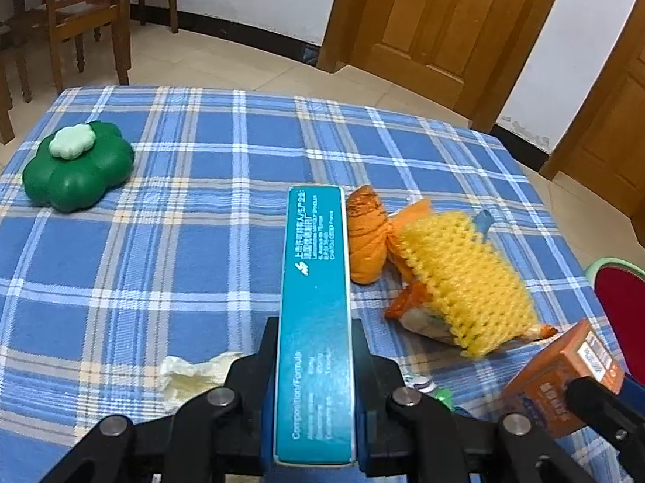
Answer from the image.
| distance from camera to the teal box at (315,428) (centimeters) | 7.4 |
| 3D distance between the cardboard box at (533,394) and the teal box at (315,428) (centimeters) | 13.8 |
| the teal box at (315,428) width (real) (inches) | 0.7 |
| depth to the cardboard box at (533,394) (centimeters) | 14.8 |
